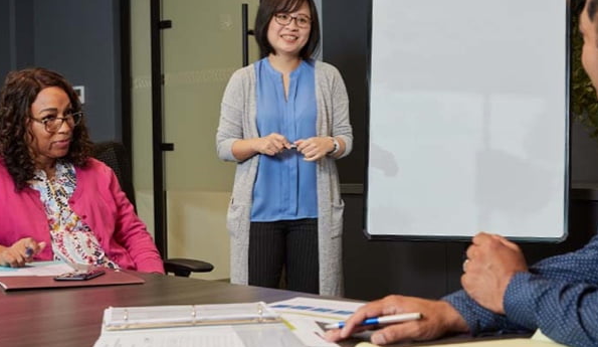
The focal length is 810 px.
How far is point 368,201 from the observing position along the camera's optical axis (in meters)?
2.81

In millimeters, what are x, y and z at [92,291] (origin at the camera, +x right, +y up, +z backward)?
(-411, -235, -1619)

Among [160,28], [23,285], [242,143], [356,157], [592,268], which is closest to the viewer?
[592,268]

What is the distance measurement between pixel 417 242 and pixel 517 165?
0.51 metres

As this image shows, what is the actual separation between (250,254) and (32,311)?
1.31m

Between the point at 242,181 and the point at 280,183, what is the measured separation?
5.2 inches

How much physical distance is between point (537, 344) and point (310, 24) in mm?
1845

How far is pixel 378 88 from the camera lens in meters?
2.81

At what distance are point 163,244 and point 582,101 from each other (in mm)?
3171

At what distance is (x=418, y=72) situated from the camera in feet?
9.09

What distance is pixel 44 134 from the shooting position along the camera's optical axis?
7.23 ft

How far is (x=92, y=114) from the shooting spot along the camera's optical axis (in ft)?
17.3

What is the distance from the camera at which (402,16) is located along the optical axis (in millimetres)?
2803

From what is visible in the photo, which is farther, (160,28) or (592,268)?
(160,28)

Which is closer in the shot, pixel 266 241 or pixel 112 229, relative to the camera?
pixel 112 229

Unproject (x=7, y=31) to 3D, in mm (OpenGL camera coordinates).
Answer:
(-1994, 970, -5550)

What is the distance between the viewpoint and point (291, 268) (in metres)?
2.70

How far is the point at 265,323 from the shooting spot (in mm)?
1202

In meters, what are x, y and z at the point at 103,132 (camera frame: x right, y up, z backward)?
(-1.26, 0.27, -5.22)

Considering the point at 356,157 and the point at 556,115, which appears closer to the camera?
the point at 556,115

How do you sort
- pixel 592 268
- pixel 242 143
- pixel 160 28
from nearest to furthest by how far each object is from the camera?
1. pixel 592 268
2. pixel 242 143
3. pixel 160 28

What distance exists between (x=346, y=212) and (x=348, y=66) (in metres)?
0.68

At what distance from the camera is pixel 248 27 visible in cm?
466
